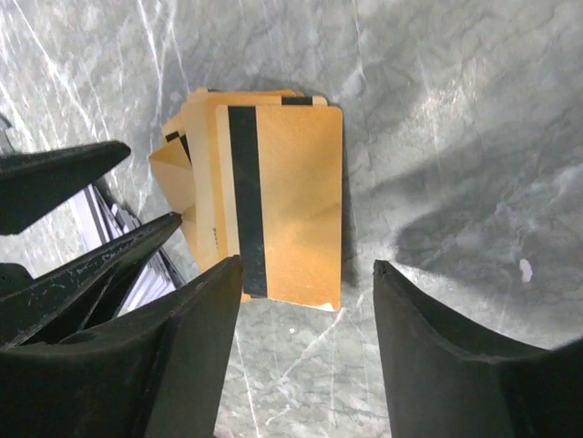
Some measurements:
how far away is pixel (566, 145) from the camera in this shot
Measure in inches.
Estimated at 3.9 in.

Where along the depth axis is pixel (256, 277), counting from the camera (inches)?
Roughly 7.2 in.

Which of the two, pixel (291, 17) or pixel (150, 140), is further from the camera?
Pixel (150, 140) is further away.

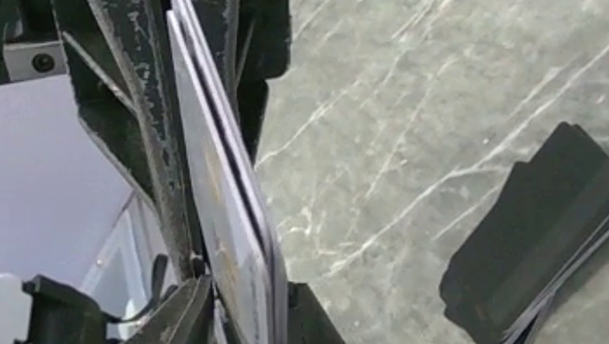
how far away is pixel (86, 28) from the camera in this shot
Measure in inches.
Estimated at 7.3 in.

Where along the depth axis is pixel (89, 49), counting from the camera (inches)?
Roughly 7.2 in.

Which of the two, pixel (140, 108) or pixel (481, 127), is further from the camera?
Pixel (481, 127) is further away.

